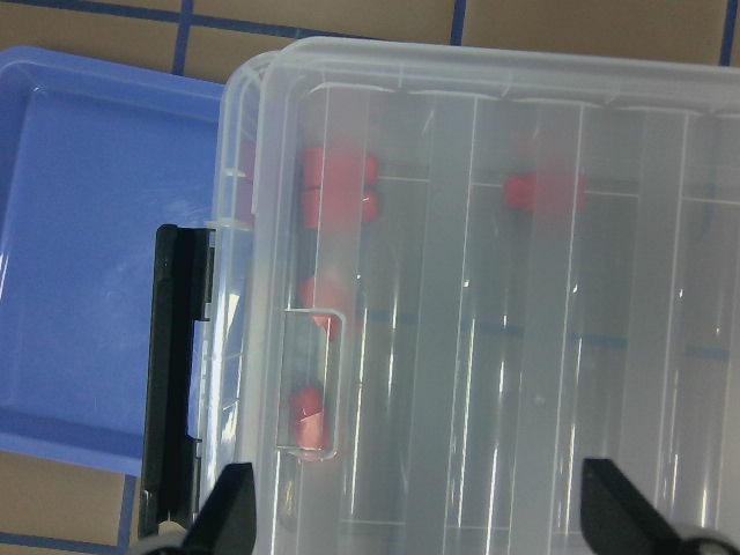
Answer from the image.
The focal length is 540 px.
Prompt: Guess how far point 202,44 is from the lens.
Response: 0.466 m

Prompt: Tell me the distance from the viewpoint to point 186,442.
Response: 0.306 m

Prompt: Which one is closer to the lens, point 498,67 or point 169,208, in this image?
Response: point 498,67

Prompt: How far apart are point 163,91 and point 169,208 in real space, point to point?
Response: 0.096 m

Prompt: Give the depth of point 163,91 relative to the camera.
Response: 0.441 m

